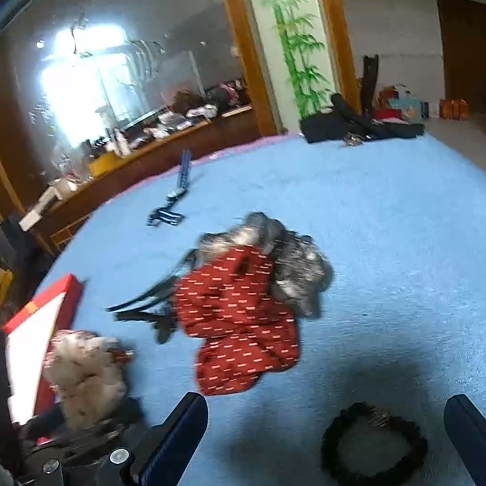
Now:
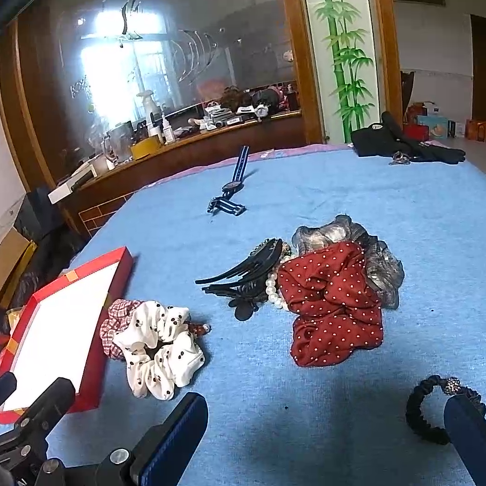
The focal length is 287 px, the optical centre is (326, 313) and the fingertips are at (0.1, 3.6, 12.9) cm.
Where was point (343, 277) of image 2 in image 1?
[237, 291]
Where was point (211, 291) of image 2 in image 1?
[123, 318]
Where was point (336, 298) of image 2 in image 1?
[230, 317]
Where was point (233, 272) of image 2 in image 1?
[148, 293]
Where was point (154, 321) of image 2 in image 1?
[73, 355]
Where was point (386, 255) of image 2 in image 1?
[311, 252]
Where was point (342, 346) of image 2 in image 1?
[243, 372]
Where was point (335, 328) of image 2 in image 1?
[235, 351]
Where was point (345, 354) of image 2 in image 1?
[250, 380]
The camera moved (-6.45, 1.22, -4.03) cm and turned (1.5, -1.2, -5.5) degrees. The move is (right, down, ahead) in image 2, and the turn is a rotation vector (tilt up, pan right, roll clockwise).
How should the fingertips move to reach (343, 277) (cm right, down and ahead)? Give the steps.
Match in image 1: (237, 291)
Lens distortion: small
Without the rotation = (237, 291) rotated by (-1.5, 1.2, 5.5) degrees = (246, 291)
Shift in x = 246 − 343 = -97 px
Pixels from centre = 246 − 326 = -80 px
Depth = (focal length × move right − pixels from centre × move ahead) ÷ shift = (287 × (-6.45) − (-80) × (-4.03)) ÷ (-97) = (-1851.15 − 322.4) ÷ (-97) = -2173.55 ÷ (-97) = 22.4 cm
Right of the camera = (x − centre x) × depth ÷ focal length = (343 − 326) × 22.4 ÷ 287 = 1.3 cm
Down from the camera = (y − centre y) × depth ÷ focal length = (277 − 313) × 22.4 ÷ 287 = -2.8 cm
Offset = (right, down, depth) − fingertips = (1.3, -2.8, 22.4) − (0.1, 3.6, 12.9) = (1.2, -6.4, 9.5) cm
Would the fingertips close on that exact spot? no
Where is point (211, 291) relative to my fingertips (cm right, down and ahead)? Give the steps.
Match in image 1: (123, 318)
Lens distortion: too large to triangulate
Depth by eye ≈ 25.7 cm
Right of the camera ≈ -10.9 cm
Down from the camera ≈ -2.0 cm
Offset = (right, down, depth) − fingertips = (-10.9, -2.0, 25.7) − (0.1, 3.6, 12.9) = (-11.0, -5.6, 12.8) cm
Would the fingertips close on that exact spot? no
